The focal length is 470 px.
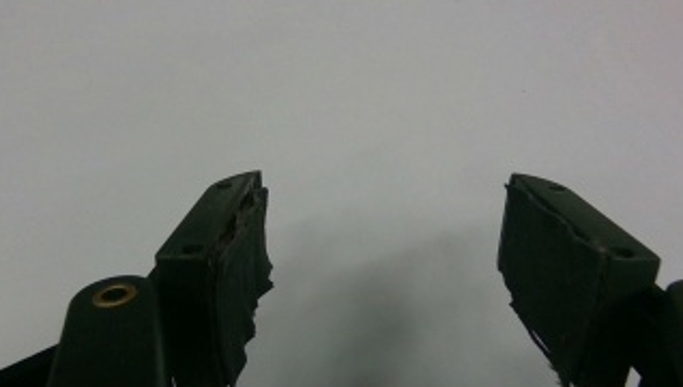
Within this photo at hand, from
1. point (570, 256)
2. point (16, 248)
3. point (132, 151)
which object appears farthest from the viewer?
point (132, 151)

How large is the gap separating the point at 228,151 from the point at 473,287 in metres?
0.100

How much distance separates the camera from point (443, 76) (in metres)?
0.195

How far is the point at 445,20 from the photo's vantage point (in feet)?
0.711

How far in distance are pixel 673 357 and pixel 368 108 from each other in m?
0.142

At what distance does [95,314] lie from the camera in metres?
0.063

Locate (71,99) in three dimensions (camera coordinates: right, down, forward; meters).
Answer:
(-0.114, -0.039, 0.195)

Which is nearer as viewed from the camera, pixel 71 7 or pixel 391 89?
pixel 391 89

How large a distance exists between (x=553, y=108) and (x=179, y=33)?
169mm

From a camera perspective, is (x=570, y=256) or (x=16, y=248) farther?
(x=16, y=248)

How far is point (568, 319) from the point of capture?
0.077m

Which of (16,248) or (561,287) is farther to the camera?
(16,248)

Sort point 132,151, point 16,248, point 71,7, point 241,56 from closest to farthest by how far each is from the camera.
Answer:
point 16,248, point 132,151, point 241,56, point 71,7

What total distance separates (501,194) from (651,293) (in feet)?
0.301

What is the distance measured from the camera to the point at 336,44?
210 millimetres

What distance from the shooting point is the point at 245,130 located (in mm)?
182

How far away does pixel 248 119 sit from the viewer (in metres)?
0.185

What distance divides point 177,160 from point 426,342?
4.33 inches

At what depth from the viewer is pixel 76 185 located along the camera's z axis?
0.169m

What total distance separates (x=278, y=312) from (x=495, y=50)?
0.477ft

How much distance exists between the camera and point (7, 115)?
19.2cm

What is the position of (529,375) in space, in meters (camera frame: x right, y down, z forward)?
(0.051, 0.049, 0.125)

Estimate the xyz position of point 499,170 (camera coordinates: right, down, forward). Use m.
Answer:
(0.056, -0.008, 0.166)
